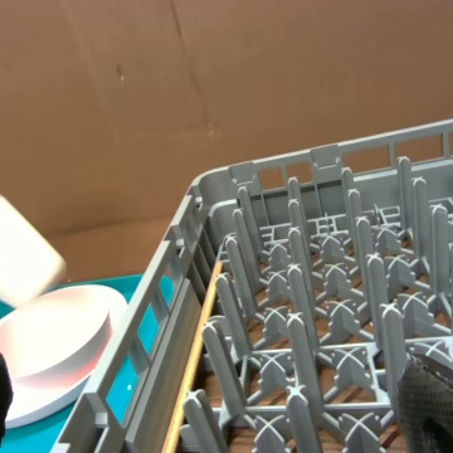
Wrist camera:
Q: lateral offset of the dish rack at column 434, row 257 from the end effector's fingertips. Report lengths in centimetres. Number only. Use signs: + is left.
-18.2

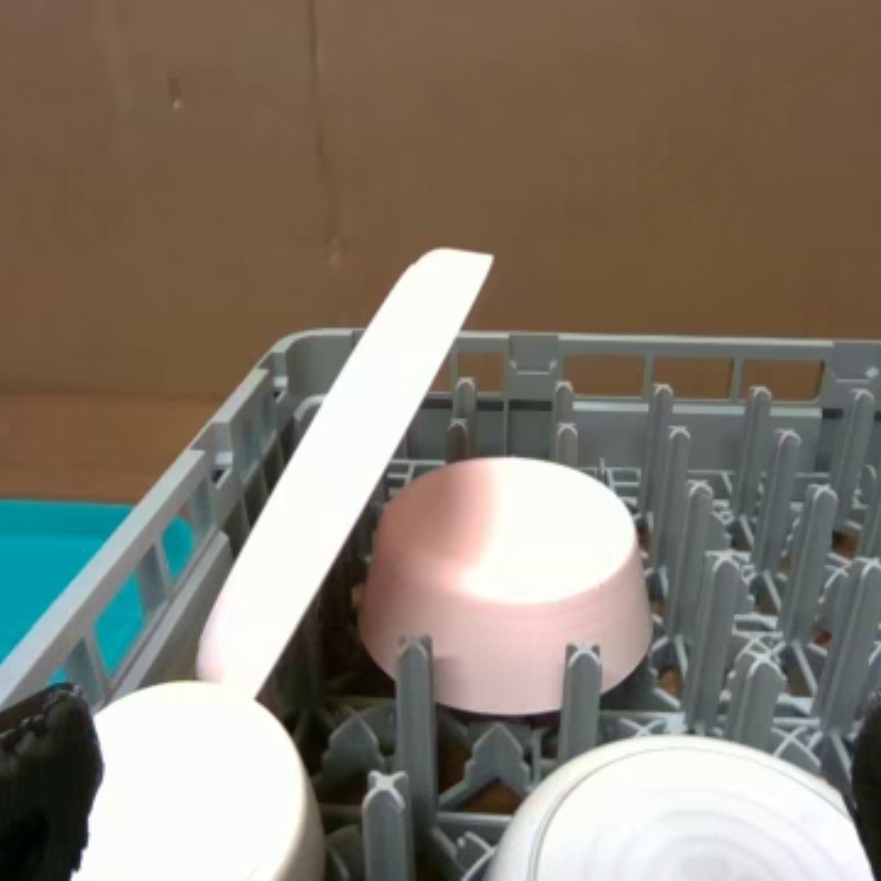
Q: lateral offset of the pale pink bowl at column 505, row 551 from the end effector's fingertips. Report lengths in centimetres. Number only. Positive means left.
-1.0

